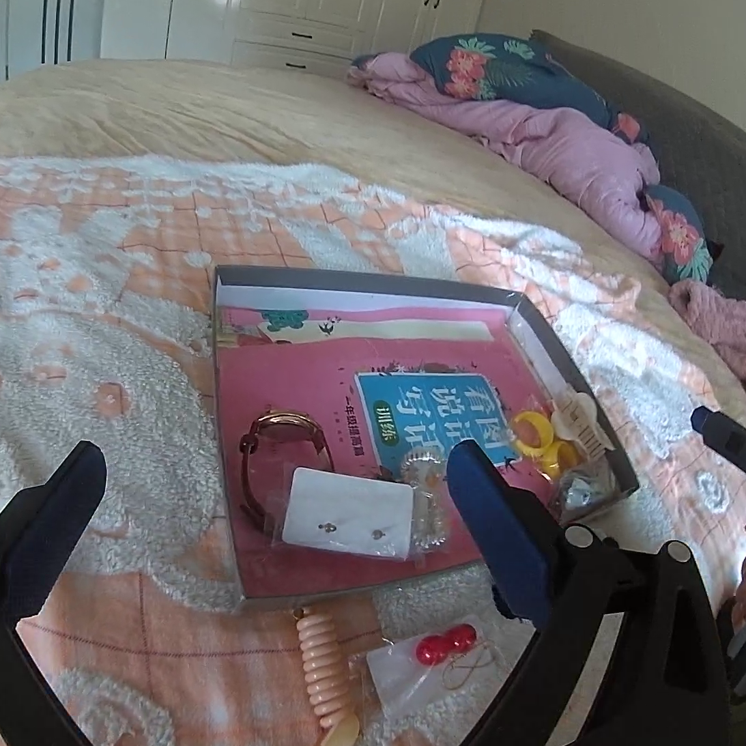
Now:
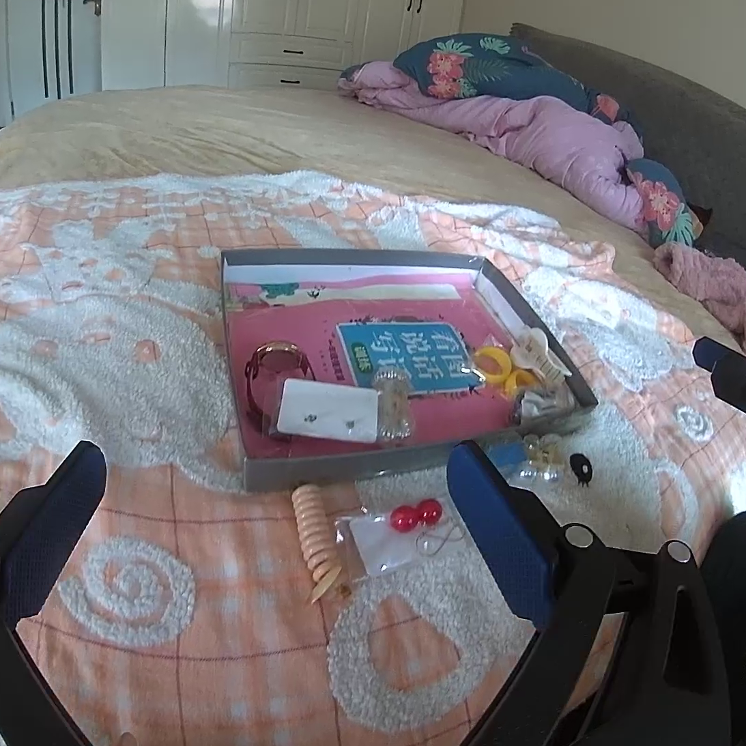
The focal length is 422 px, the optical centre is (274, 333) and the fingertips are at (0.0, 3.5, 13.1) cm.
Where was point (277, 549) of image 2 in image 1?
[277, 690]
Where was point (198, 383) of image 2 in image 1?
[176, 452]
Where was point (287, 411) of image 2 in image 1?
[297, 515]
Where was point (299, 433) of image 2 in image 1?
[311, 546]
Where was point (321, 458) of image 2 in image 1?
[340, 583]
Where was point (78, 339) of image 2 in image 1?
[26, 372]
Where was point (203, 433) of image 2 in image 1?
[182, 524]
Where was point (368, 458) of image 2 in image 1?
[397, 580]
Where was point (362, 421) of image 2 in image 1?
[391, 529]
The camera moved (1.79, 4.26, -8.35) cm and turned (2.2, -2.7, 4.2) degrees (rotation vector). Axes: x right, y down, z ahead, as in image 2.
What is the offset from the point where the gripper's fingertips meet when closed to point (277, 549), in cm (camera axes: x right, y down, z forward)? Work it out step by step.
In image 1: (277, 690)
Lens distortion: too large to triangulate
Depth by eye ~ 21.6 cm
Right of the camera ~ 0.2 cm
Down from the camera ~ 12.3 cm
From the fingertips = (right, down, depth) - fingertips = (0.2, 12.3, 21.6) - (0.0, 3.5, 13.1) = (0.2, 8.8, 8.5) cm
Between the fingers? no
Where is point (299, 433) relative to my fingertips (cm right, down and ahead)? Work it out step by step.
In image 1: (311, 546)
Lens distortion: too large to triangulate
Depth by eye ~ 25.7 cm
Right of the camera ~ 1.6 cm
Down from the camera ~ 6.3 cm
From the fingertips = (right, down, depth) - fingertips = (1.6, 6.3, 25.7) - (0.0, 3.5, 13.1) = (1.6, 2.8, 12.6) cm
Between the fingers? no
